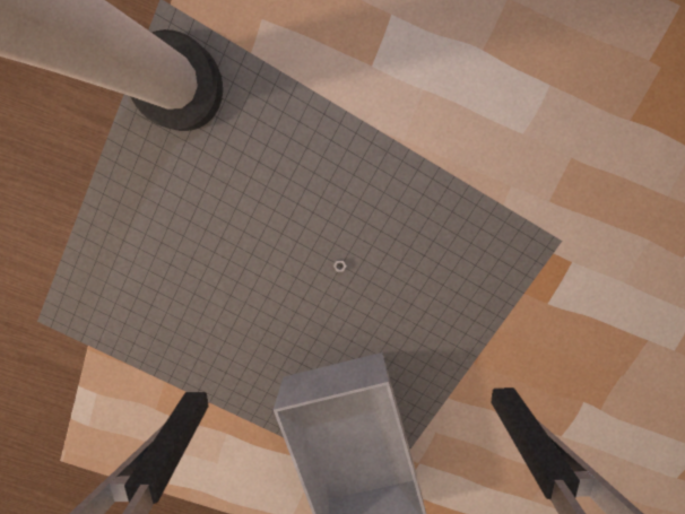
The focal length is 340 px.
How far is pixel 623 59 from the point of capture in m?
0.34

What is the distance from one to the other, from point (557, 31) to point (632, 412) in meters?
0.47

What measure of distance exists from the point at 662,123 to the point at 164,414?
0.67 metres

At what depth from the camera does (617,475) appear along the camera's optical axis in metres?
0.46

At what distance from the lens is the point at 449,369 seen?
422 millimetres

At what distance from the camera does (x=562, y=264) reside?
1.274ft

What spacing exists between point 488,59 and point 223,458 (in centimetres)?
57.7

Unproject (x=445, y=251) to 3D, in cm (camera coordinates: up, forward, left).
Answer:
(0.6, 38.6, -11.9)

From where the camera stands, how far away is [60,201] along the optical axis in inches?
38.47

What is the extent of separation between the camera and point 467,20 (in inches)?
12.98

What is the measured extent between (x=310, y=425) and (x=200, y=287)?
22.6cm

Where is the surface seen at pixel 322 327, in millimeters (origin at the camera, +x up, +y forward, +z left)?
(-85, 410, 24)

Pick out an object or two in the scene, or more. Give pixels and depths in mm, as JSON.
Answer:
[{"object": "nut", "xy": [337, 268], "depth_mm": 387}, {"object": "bin", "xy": [350, 444], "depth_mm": 446}]

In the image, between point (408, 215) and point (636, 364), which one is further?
point (636, 364)

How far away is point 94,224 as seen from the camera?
0.38 meters

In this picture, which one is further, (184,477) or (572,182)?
(184,477)

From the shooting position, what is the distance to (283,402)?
0.38 meters
